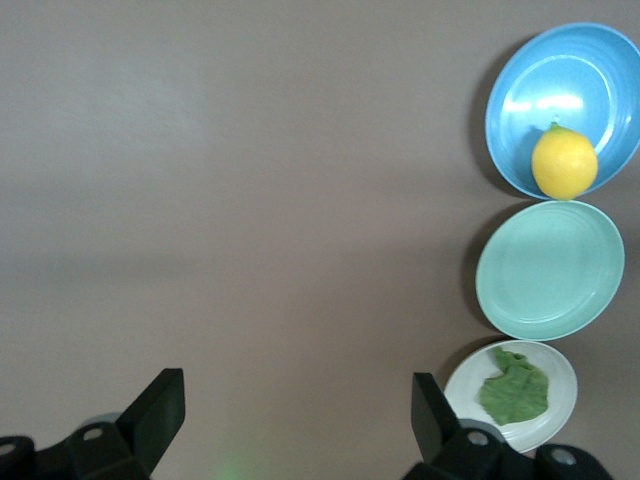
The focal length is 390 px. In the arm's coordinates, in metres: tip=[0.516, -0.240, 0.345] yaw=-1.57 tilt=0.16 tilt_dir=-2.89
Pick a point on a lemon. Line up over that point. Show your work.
Lemon: at (564, 163)
Spot straight below the gripper: (304, 228)
Offset right in the image ~ 0.293 m
Offset up in the image ~ 0.079 m
Image right, in the arm's axes = (cos(yaw), sin(yaw)) = (cos(-1.57), sin(-1.57)) = (0.001, -1.000)
Image up, in the arm's axes = (-sin(yaw), cos(yaw)) = (1.000, 0.001)
Move = offset right * image right + offset up * image up = 0.293 * (0.001, -1.000) + 0.079 * (1.000, 0.001) = (0.079, -0.293) m
Target = tip + move = (0.516, -0.240) + (0.079, -0.293) = (0.595, -0.533) m
Distance to move = sqrt(0.079**2 + (-0.293)**2) = 0.303 m
Lined up to begin with (within 0.02 m)? 0.303 >= 0.02, so no
